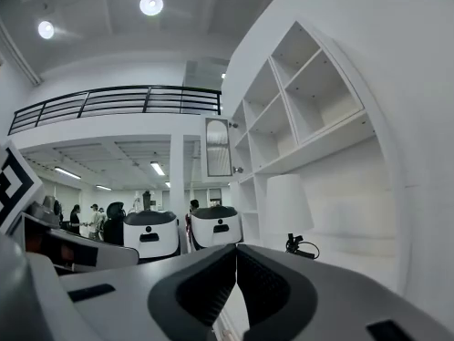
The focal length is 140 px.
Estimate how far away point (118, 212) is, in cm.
128.7
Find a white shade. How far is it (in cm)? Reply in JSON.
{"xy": [287, 207], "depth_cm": 39.0}
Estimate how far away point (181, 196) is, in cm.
211.6
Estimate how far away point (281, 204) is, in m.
0.399
